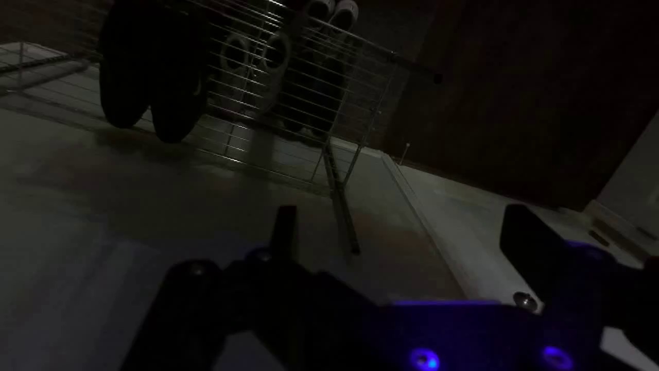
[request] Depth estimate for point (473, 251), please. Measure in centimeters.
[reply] about 115cm
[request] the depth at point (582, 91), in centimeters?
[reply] about 177cm
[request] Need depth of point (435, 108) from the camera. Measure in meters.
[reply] about 1.72m
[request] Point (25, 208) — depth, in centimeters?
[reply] about 65cm
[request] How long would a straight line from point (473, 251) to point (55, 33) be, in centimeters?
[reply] about 167cm
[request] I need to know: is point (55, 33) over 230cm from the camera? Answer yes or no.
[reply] no
